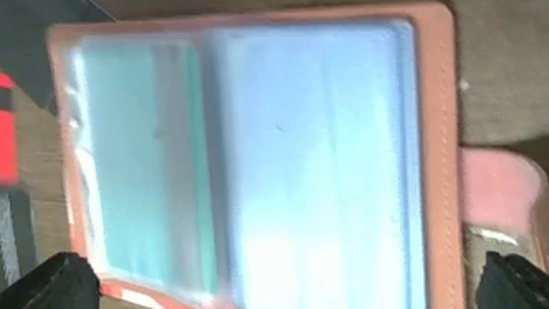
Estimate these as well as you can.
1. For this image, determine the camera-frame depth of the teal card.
It's roughly 22.9 centimeters from the lens.
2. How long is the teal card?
Looks like 9.1 centimeters.
